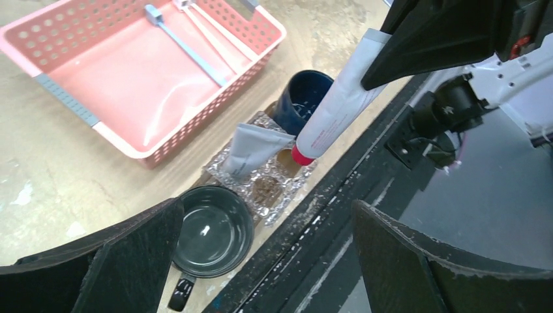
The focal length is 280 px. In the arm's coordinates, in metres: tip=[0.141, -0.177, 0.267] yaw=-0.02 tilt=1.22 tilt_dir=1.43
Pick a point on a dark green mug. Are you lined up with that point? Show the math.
Dark green mug: pixel (209, 231)
Spot straight below the gripper: (217, 238)
Offset right in the image ≈ -0.011 m
Offset up in the image ≈ 0.009 m
Image right, in the arm's axes = (cos(yaw), sin(yaw)) = (cos(-0.02), sin(-0.02)) = (1.000, -0.020)
Image up, in the arm's axes = (-sin(yaw), cos(yaw)) = (0.020, 1.000)
Move = offset right * image right + offset up * image up = -0.011 * (1.000, -0.020) + 0.009 * (0.020, 1.000) = (-0.011, 0.009) m
New position = tip + move = (0.141, -0.177) + (-0.011, 0.009) = (0.130, -0.168) m
Length of the move = sqrt((-0.011)^2 + 0.009^2) = 0.014 m
Lined up (within 0.02 m)? 0.014 < 0.02, so yes
